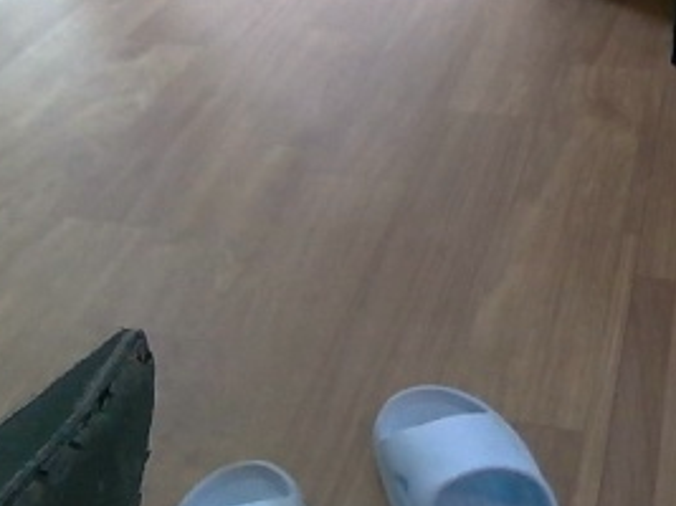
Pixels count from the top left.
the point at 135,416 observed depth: 4 in
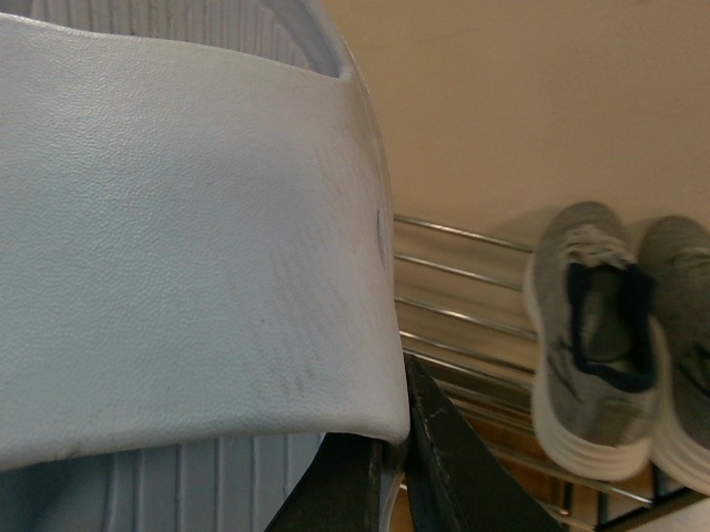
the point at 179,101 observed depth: 3 in
